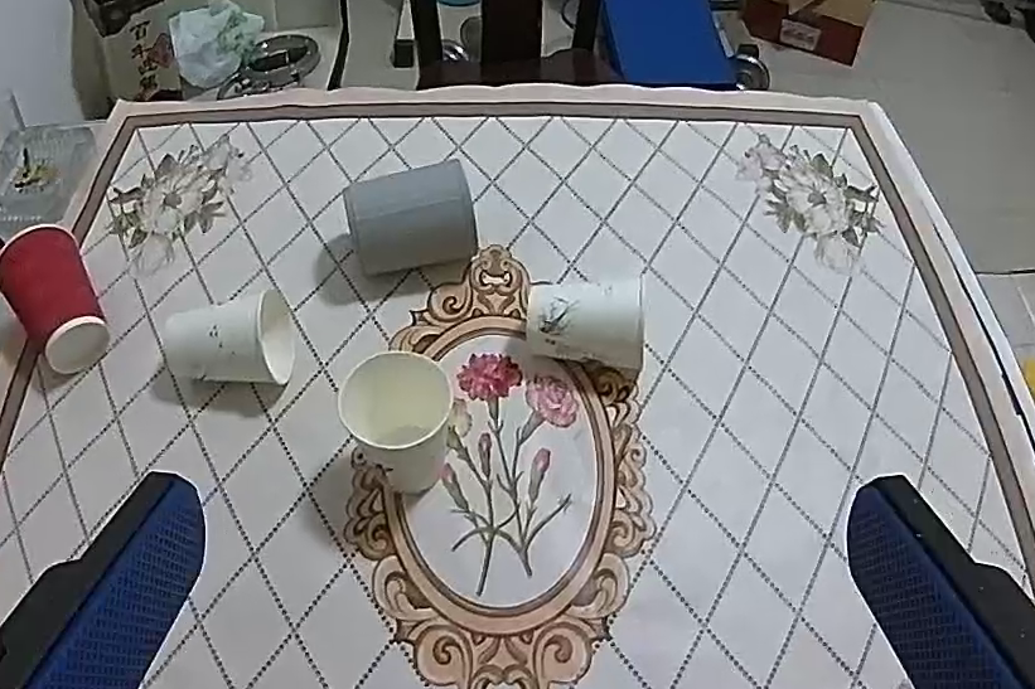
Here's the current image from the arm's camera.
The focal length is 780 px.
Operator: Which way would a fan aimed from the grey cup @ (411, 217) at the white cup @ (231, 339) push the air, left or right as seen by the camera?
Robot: left
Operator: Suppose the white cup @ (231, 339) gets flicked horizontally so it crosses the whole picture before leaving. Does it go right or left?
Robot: right
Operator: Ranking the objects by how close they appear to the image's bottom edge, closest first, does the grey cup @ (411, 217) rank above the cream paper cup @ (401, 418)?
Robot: no
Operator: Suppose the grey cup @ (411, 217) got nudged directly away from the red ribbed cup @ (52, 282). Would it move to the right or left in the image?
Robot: right
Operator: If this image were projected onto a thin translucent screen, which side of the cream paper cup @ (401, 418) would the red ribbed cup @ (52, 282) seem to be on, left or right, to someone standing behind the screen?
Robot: right
